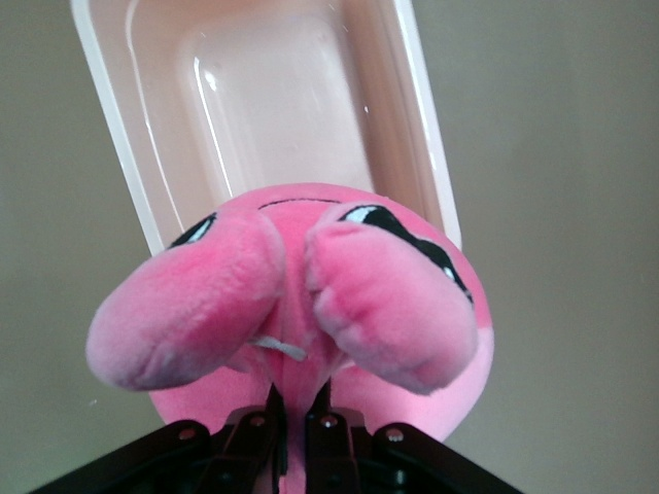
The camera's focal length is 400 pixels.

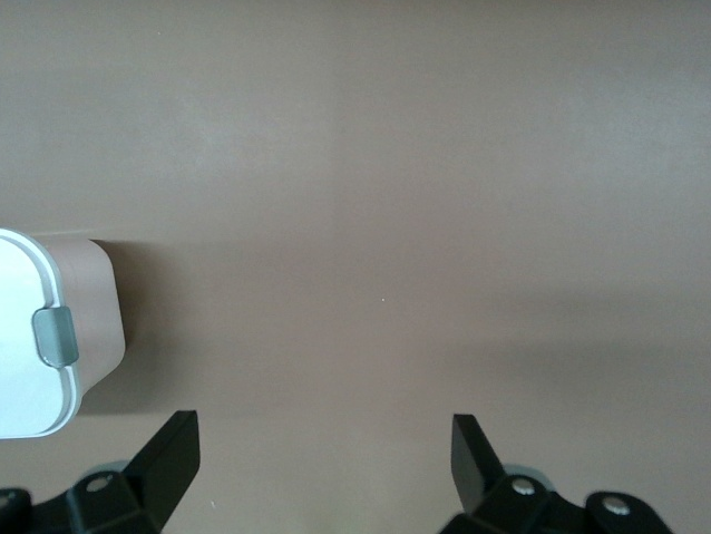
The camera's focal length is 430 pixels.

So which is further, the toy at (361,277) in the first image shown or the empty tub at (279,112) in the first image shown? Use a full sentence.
Between the toy at (361,277) in the first image shown and the empty tub at (279,112) in the first image shown, the greater distance from the camera belongs to the empty tub.
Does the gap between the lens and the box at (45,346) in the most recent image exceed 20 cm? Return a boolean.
True
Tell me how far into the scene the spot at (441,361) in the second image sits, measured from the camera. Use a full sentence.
The distance between the lens and the spot at (441,361) in the second image is 59.1 cm.
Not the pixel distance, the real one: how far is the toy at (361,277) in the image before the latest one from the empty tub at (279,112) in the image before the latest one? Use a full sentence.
A straight line from the toy at (361,277) in the image before the latest one to the empty tub at (279,112) in the image before the latest one would be 35.7 cm long.
